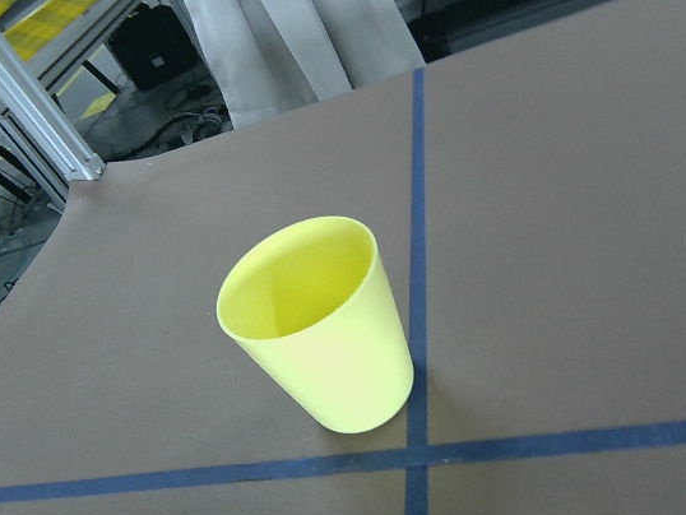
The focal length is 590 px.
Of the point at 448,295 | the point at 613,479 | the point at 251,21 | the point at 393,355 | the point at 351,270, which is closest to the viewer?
the point at 613,479

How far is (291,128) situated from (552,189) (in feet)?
0.940

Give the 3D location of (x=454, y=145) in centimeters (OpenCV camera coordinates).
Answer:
(8.4, -8.4, 44.7)

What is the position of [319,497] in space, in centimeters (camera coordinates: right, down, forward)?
(-1.1, 11.1, 27.5)

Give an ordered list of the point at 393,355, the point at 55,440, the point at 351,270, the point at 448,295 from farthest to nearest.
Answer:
the point at 55,440, the point at 448,295, the point at 351,270, the point at 393,355

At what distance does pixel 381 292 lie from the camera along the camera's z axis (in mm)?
249

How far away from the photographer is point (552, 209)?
0.358m

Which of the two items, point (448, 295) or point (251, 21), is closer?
point (448, 295)

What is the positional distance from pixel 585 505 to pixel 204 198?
16.08 inches

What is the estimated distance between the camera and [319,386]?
10.03 inches

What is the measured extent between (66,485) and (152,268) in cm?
18.9

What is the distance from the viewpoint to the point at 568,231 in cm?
34.0

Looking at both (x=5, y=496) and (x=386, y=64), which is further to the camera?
(x=386, y=64)

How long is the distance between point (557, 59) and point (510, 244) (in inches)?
8.52

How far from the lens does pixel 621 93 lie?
41.6 cm

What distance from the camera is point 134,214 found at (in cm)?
57.0

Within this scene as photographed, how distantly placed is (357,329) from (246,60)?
95.9 cm

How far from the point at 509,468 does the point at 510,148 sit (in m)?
0.239

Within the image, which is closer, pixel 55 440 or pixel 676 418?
pixel 676 418

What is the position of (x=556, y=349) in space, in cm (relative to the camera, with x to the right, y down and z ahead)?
(10.1, 4.4, 28.6)

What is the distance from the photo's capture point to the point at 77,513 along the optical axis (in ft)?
1.059

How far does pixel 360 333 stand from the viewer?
243mm

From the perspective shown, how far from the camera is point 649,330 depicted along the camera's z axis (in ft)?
0.903
